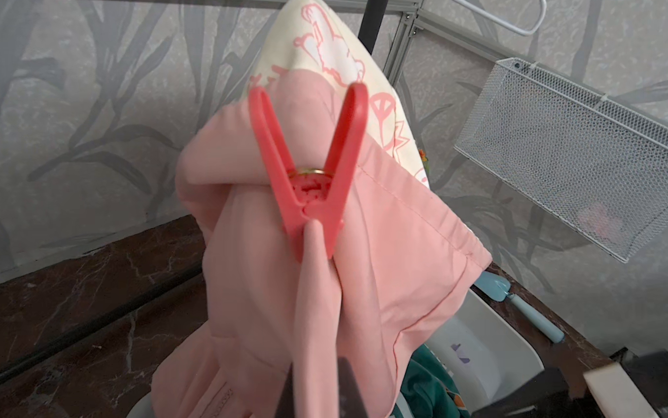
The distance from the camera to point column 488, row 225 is 82.6 cm.
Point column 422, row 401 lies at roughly 38.4 cm from the camera.
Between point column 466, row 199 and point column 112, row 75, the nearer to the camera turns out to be point column 112, row 75.
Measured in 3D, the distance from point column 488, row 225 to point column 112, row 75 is 81.2 cm.
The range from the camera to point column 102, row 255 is 53.8 cm.
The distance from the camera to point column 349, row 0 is 62.2 cm.
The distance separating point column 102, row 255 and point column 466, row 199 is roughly 77.9 cm.
